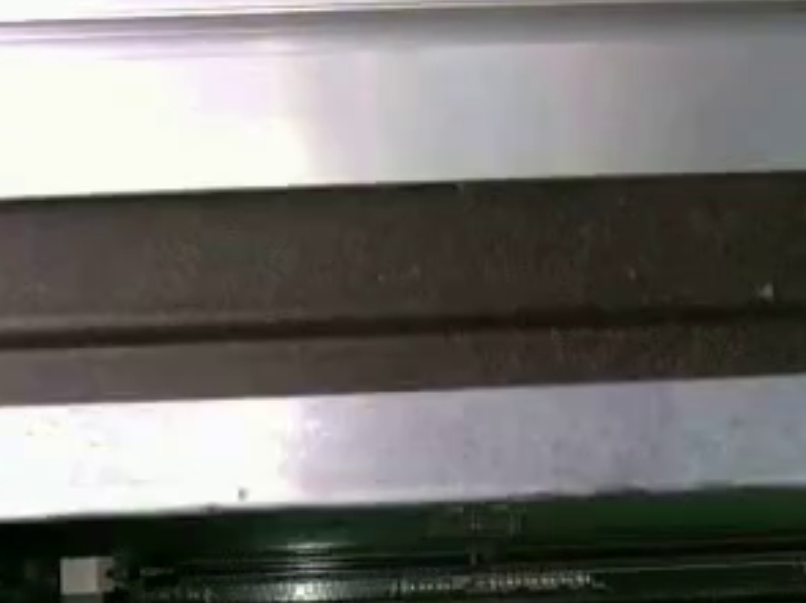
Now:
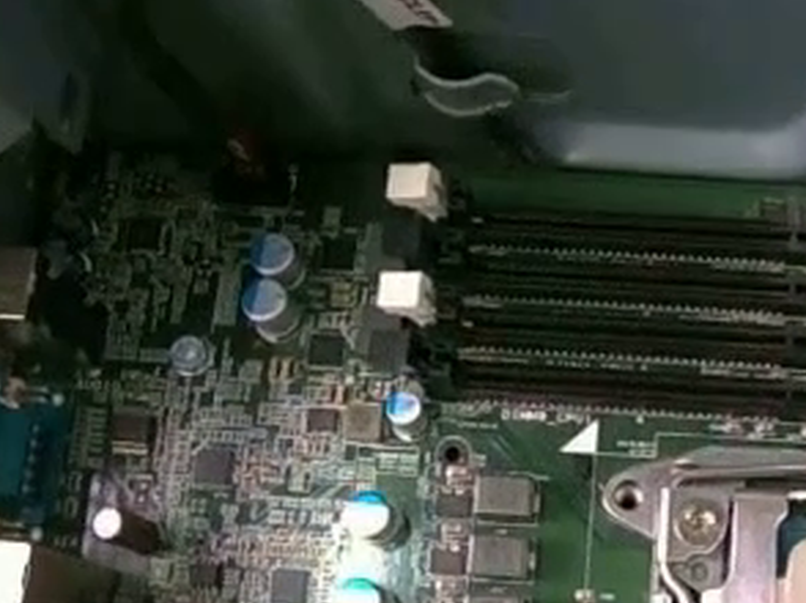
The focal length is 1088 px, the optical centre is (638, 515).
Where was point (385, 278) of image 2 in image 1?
out of view
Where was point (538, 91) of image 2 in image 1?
hidden
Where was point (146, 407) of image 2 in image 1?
out of view
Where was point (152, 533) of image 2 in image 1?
out of view
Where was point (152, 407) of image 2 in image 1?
out of view
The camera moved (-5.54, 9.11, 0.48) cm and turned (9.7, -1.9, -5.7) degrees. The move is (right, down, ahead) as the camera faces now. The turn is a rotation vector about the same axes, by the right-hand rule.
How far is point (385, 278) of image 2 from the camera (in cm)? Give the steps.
In image 1: out of view, so can't triangulate
Depth by eye ~ 18.2 cm
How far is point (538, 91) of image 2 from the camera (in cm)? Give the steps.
In image 1: hidden, so can't triangulate
Depth by eye ~ 19.1 cm
